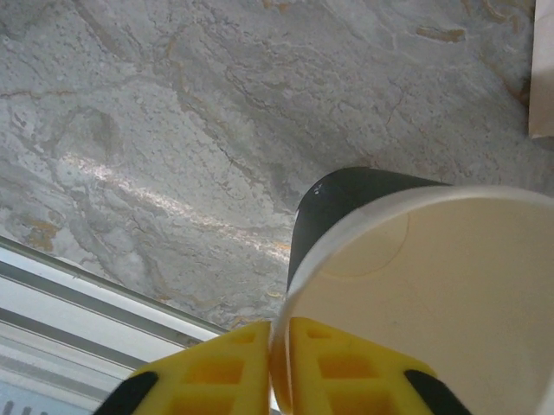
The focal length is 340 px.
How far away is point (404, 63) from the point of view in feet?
0.542

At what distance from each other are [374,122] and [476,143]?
5.7 centimetres

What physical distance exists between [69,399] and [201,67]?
0.727 ft

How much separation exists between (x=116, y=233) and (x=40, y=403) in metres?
0.133

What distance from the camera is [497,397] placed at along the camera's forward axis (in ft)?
0.379

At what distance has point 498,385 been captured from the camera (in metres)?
0.116

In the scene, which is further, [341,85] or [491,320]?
[341,85]

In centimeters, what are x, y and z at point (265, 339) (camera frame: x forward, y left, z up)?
(7.8, 0.3, -3.0)

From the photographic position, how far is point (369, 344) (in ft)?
0.242

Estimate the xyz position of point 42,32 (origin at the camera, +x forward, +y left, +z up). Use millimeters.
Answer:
(156, 110, 82)

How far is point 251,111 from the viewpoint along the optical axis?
16.9cm

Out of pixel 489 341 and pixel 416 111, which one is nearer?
pixel 489 341

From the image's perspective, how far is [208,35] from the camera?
0.159m

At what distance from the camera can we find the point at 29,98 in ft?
0.539

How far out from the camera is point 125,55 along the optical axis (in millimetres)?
160

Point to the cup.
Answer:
(415, 259)

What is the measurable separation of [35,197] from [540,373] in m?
0.233

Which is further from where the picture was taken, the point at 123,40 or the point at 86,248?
the point at 86,248
